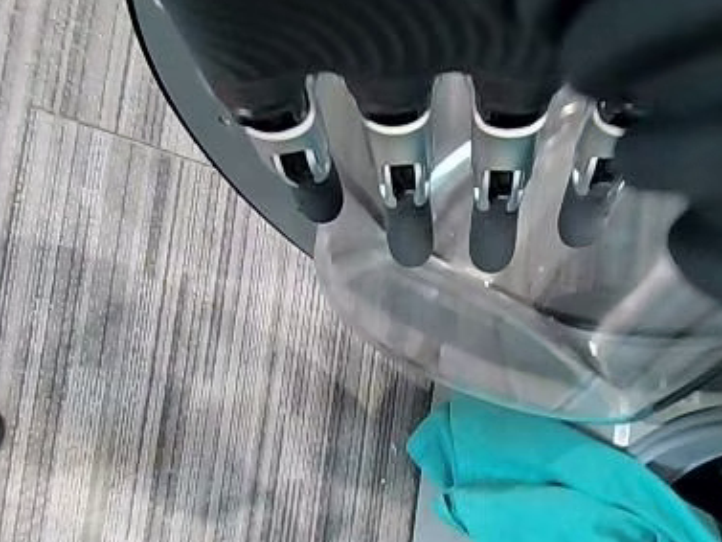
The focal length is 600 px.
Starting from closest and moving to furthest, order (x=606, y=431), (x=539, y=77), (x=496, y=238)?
1. (x=539, y=77)
2. (x=496, y=238)
3. (x=606, y=431)

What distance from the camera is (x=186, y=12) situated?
0.277ft

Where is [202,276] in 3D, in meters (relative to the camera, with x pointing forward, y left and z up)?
(0.632, 0.154, -0.009)

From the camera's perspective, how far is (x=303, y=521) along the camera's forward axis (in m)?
0.633

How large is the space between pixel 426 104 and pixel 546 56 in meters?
0.046

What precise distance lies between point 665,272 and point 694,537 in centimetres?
28.4

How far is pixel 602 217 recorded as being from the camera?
0.155 metres

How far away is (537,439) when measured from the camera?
530mm

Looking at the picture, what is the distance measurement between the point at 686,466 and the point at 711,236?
0.459 metres

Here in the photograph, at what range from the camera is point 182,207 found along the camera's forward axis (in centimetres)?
63.3

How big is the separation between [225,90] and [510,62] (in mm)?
46

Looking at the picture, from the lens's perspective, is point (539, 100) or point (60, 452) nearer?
point (539, 100)

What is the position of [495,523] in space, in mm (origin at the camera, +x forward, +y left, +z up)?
(510, -121, -231)

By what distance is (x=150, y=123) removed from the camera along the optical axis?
0.632 metres

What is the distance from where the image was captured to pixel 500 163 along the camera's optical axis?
13.7 centimetres

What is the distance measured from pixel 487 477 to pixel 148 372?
343mm

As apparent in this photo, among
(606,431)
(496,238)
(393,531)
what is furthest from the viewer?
(393,531)

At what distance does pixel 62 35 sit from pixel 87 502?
41.9 centimetres

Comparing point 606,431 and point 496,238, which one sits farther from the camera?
point 606,431

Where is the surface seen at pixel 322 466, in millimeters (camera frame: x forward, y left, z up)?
(650, 43, -216)

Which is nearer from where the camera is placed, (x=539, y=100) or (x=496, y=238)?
(x=539, y=100)

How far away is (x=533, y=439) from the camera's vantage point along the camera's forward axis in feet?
1.747

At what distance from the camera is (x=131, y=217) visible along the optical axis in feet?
2.020
